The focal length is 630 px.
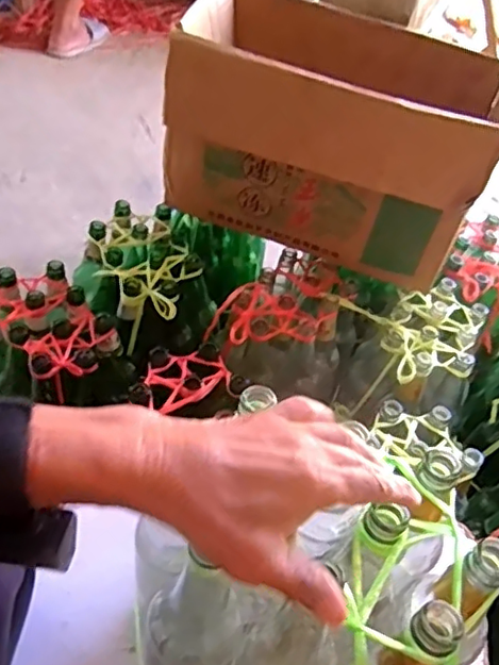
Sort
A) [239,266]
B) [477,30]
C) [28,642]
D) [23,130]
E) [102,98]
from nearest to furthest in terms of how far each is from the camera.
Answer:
[28,642], [239,266], [23,130], [102,98], [477,30]

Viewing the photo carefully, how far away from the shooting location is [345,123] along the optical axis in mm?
789

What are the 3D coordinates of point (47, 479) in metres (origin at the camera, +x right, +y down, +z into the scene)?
(-0.094, 0.068, 0.288)

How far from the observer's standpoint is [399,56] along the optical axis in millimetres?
977

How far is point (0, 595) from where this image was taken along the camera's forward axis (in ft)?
1.47

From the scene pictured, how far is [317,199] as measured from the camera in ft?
2.90

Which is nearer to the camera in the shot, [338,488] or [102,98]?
[338,488]

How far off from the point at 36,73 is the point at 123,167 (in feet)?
1.85

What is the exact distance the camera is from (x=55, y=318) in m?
0.85

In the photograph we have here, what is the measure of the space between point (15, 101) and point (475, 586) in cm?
168.5

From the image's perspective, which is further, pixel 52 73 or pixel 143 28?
pixel 143 28

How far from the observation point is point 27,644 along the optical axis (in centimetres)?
53.7

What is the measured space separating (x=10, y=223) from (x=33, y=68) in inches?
29.01

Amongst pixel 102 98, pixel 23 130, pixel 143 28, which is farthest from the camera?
pixel 143 28

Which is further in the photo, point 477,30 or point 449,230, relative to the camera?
point 477,30

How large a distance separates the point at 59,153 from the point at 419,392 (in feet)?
3.47

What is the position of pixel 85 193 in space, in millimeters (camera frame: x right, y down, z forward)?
(-369, -312, 1431)

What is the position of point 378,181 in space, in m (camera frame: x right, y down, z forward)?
(0.165, -0.192, 0.811)

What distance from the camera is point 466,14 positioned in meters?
2.35

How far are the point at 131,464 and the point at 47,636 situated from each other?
354 millimetres

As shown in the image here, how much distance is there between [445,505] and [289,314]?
0.50m

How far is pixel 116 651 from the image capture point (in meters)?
0.54

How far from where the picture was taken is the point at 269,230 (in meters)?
0.94
